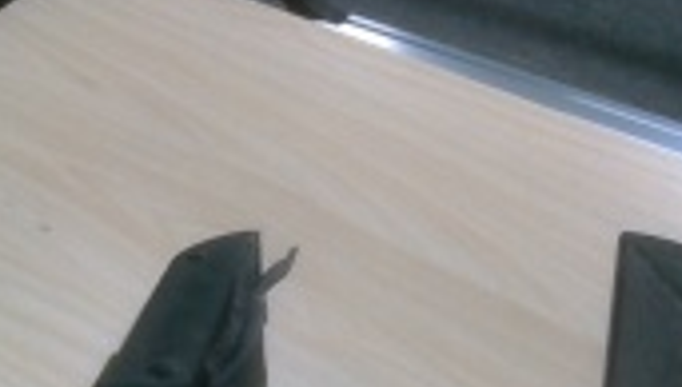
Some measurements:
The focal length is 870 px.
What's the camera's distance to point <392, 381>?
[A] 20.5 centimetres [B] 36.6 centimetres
[B]
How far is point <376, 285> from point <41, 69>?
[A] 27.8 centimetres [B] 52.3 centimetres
[A]
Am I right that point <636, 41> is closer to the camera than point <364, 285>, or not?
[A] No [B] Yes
[A]
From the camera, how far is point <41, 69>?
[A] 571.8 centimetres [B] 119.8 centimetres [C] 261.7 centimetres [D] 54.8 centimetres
[D]
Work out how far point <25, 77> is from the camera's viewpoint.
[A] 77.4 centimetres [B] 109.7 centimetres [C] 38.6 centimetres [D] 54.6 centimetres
[D]
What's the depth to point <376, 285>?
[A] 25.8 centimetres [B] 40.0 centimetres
[B]
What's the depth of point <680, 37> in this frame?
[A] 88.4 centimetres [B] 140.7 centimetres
[B]
